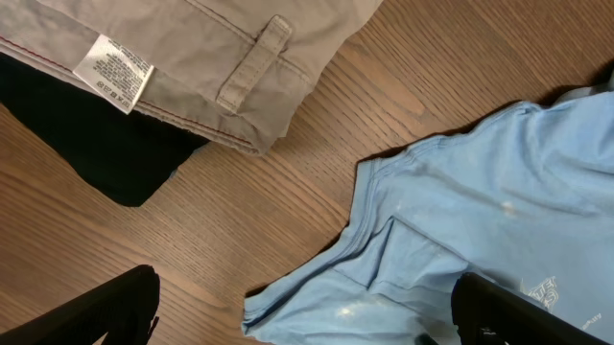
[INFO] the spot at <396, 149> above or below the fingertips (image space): above
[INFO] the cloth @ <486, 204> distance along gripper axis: 7.8 inches
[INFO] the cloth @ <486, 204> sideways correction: right by 7.2 inches
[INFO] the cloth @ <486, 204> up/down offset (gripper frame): down by 3.8 inches
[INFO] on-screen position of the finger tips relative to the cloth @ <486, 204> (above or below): below
